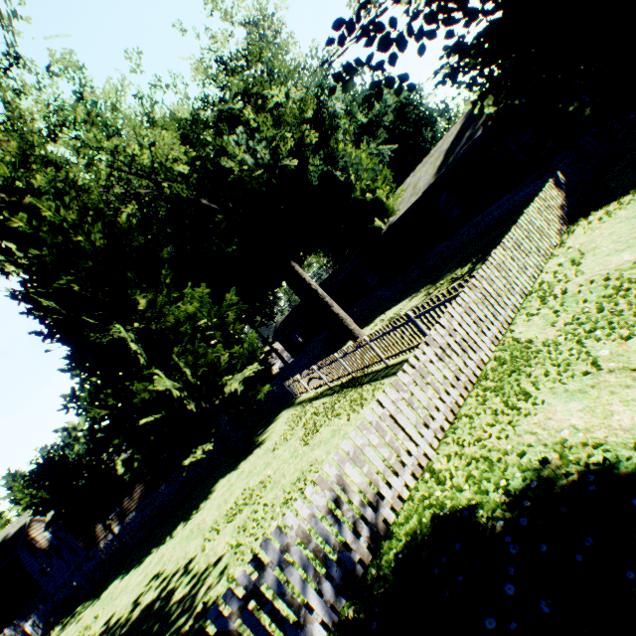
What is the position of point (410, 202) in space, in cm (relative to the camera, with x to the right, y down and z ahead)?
(613, -764, 2098)

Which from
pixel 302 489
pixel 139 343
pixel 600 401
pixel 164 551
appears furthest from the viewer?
pixel 139 343

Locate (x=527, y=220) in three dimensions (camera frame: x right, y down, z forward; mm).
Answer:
(5679, -2657, 8633)

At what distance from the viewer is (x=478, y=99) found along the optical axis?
2.59 meters

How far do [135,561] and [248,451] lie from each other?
684 cm

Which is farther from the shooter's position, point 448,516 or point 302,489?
point 302,489

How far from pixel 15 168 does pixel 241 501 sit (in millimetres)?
18907

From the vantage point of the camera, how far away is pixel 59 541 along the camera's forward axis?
2647 cm

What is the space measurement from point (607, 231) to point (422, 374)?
594 centimetres

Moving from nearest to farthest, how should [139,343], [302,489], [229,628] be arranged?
[229,628] → [302,489] → [139,343]

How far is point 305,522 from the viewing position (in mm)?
4027

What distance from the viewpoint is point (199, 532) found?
11.3 metres

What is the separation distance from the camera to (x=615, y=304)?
4.87 m

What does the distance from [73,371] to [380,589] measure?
647 inches

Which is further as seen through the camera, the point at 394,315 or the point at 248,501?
the point at 394,315

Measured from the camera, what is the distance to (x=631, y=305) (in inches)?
183

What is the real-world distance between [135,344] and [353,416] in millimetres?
11072

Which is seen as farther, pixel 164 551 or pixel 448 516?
pixel 164 551

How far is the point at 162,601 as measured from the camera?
8422 millimetres

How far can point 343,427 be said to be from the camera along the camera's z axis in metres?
9.34

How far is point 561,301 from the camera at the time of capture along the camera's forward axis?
6.06m

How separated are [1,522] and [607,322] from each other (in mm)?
76588

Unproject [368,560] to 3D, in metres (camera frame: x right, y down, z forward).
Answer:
(0.65, 3.15, 4.12)
